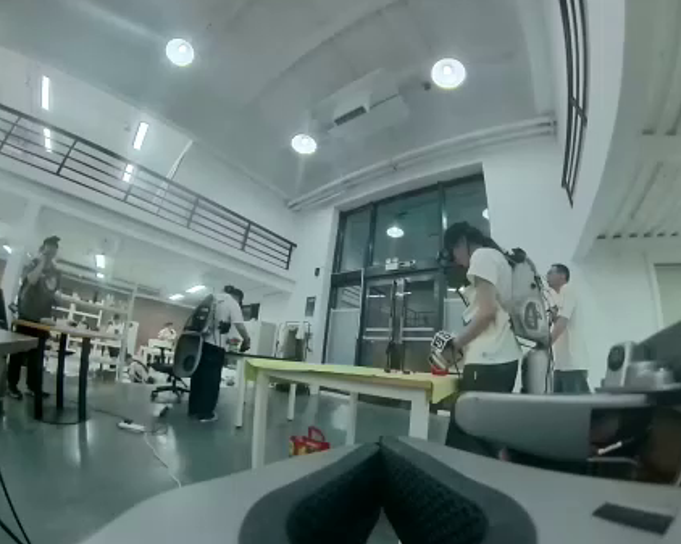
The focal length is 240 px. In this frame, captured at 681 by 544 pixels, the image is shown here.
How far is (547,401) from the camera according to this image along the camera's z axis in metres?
0.080

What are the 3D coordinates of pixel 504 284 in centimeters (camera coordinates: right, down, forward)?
(75.6, 3.5, 98.4)

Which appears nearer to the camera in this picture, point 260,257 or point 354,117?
point 354,117

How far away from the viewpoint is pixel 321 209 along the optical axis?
254.02 inches

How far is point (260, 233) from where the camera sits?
5907 millimetres

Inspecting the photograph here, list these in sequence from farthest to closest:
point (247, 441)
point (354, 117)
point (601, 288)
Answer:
point (354, 117)
point (601, 288)
point (247, 441)

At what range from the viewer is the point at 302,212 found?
22.780ft

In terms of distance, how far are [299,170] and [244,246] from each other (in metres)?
2.468

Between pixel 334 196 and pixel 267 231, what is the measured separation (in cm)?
183.3

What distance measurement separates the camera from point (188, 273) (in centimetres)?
504.8

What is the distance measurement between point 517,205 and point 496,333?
340.9 cm

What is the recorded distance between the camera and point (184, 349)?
2235 millimetres

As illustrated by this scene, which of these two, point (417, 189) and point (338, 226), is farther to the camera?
point (338, 226)

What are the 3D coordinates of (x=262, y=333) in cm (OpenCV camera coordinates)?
(-194.6, 144.9, 578.3)

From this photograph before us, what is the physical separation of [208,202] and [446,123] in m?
4.879

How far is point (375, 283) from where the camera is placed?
16.354 feet

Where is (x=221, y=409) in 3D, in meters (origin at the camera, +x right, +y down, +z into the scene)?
(-1.577, 1.674, 2.686)

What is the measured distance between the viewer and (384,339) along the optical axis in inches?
172.58

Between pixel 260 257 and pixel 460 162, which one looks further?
pixel 260 257

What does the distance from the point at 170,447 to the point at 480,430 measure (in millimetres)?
2229

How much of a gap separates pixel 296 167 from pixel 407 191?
298.8cm

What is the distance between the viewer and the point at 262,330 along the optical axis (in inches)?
228.77

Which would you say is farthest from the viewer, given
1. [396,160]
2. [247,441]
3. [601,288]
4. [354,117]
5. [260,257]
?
[260,257]
